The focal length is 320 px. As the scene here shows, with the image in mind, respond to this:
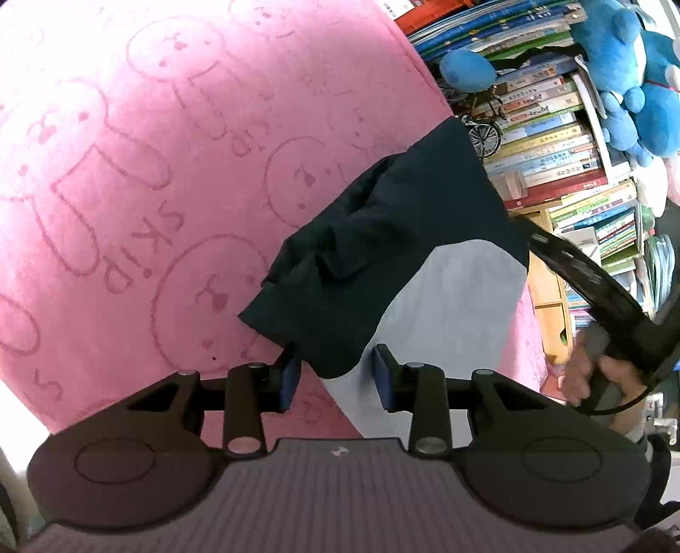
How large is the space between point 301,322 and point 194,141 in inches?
4.94

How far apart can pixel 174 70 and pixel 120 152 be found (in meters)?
0.073

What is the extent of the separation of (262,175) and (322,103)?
0.101 m

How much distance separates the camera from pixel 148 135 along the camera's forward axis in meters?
0.149

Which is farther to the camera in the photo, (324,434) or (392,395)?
(324,434)

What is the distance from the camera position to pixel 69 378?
11.0cm

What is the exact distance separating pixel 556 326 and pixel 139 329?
759mm

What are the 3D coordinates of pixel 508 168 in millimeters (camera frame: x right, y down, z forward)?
(311, -208, 504)

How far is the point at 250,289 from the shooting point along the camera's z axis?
0.602ft

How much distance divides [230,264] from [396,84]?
309mm

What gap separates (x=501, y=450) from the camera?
0.055 meters

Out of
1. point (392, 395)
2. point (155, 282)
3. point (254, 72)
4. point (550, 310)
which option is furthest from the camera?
point (550, 310)

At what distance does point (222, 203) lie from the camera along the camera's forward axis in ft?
0.588

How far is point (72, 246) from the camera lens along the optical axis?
119mm

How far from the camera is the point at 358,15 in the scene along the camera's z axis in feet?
1.025

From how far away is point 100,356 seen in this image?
0.123 metres

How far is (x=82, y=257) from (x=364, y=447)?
0.151 meters

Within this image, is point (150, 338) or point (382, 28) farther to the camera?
point (382, 28)

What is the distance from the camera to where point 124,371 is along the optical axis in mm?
129

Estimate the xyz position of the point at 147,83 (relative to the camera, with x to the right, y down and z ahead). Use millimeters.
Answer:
(-118, -124, 148)

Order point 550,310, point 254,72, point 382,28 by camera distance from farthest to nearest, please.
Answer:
point 550,310 > point 382,28 > point 254,72

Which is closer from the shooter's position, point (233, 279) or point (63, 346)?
point (63, 346)

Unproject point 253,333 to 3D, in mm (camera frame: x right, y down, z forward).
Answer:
(-47, 29, 180)
